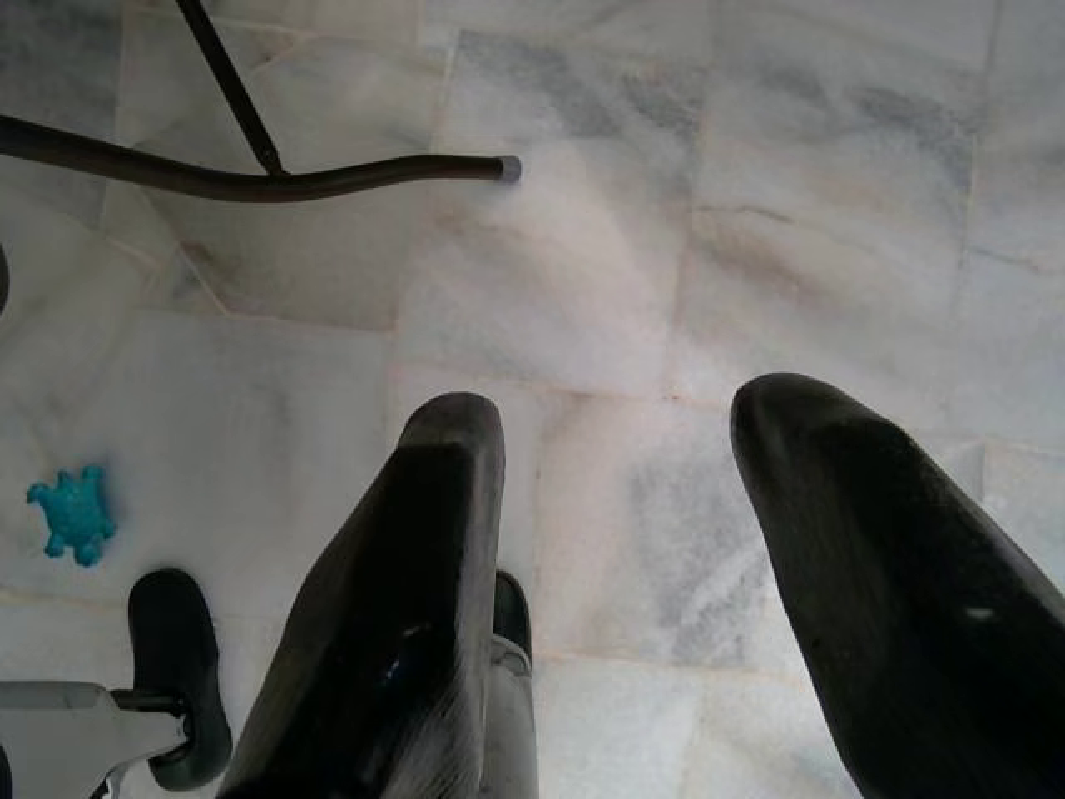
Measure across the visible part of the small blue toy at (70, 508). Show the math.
Physical size: about 9.0 cm
Edges: (62, 471), (83, 565)
Size in pixels = sqrt((83 - 62)^2 + (565 - 471)^2) = 96 px
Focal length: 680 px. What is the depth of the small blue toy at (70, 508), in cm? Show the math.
Distance = focal length * physical size / size in pixels = 680 * 9.0 / 96 = 63.8 cm
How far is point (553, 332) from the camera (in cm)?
67.3
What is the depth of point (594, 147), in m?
0.697
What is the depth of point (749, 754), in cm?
63.4
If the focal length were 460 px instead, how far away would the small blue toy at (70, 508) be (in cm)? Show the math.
Distance = focal length * physical size / size in pixels = 460 * 9.0 / 96 = 43.1 cm
